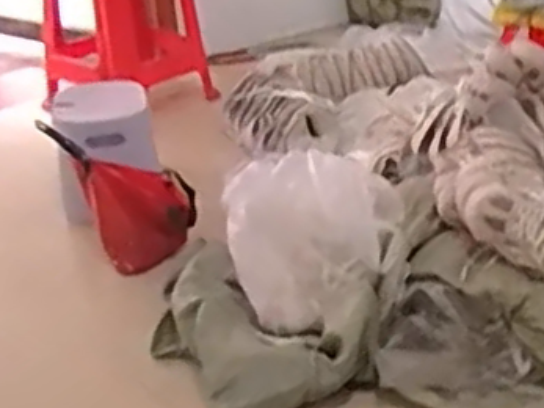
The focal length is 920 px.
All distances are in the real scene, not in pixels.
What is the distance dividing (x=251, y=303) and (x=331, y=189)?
0.866ft

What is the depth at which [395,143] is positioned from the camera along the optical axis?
2212 mm

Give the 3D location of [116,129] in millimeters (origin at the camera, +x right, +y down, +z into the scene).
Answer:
(-377, -185, 2365)

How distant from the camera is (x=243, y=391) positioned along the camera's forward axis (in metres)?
1.547

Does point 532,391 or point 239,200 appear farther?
point 239,200

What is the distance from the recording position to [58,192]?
247.5 cm

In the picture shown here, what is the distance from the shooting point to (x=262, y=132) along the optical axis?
8.647 feet

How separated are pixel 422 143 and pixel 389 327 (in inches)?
23.88

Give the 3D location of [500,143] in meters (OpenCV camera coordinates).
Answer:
(0.458, -0.122, 1.805)

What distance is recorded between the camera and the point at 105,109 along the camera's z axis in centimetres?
243.0

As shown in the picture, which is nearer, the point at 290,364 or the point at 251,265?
the point at 290,364

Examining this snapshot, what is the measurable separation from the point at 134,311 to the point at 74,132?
51.1 cm

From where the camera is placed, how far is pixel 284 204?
1.773m

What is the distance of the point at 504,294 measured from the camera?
1.540m

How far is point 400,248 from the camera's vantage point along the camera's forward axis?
5.667 ft

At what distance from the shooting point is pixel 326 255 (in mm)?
1722

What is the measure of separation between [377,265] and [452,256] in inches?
5.47

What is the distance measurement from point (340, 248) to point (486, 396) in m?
0.370

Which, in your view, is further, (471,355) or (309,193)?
(309,193)

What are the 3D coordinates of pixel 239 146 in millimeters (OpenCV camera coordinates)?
(-93, -169, 2753)

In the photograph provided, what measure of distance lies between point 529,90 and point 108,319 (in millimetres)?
1026
